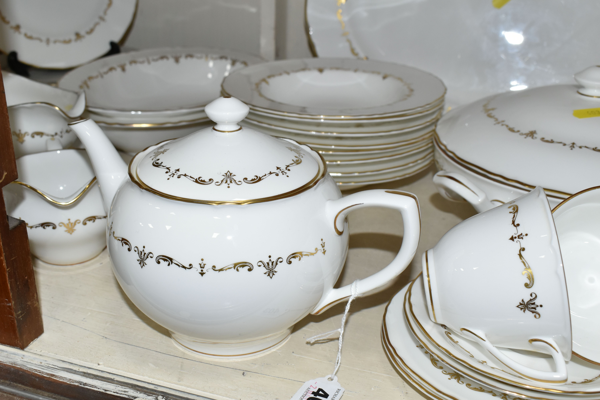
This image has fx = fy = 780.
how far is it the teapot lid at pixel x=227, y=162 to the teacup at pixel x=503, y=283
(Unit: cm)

17.0 cm

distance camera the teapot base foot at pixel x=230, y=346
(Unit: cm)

48.2 cm

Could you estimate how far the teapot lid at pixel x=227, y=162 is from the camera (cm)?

44.8 cm

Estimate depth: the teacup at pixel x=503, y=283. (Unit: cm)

42.9 cm

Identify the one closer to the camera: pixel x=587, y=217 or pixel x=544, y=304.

pixel x=544, y=304

